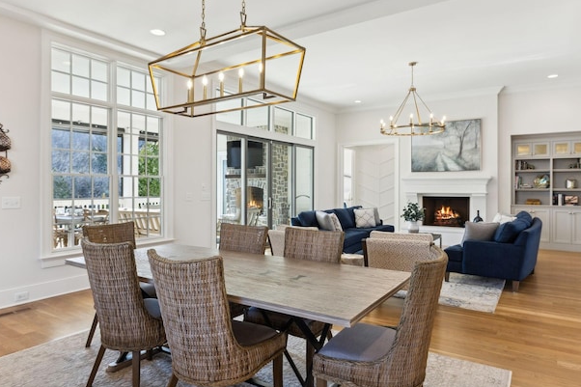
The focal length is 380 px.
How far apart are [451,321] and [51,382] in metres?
3.14

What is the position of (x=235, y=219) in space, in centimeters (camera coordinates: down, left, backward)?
(44, 95, -656)

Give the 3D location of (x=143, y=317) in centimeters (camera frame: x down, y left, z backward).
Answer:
(67, 80, -211)

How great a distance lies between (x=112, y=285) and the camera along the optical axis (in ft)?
6.80

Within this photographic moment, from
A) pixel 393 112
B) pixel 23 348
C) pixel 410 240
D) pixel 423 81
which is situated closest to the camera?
pixel 23 348

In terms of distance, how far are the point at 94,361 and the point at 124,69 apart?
3702 millimetres

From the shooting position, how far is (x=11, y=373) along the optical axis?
8.29ft

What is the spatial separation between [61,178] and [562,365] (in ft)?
16.3

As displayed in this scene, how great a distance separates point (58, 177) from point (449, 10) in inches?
183

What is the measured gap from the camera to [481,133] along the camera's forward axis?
7.38 m

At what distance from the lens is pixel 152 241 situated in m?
5.13

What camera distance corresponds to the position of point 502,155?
7.42m

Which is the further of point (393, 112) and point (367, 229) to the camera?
point (393, 112)

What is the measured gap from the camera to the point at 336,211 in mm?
6839

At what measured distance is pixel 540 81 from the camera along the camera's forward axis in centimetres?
682

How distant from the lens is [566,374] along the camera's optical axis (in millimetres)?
2485

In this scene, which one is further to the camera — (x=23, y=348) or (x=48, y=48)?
(x=48, y=48)

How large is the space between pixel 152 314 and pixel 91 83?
3447 mm

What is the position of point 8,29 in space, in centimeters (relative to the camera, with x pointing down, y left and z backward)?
(-166, 286, -391)

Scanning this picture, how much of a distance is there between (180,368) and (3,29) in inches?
159

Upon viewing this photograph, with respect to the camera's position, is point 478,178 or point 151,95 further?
point 478,178

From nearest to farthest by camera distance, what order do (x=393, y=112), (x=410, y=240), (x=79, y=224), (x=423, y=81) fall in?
(x=410, y=240) → (x=79, y=224) → (x=423, y=81) → (x=393, y=112)

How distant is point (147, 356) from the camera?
109 inches
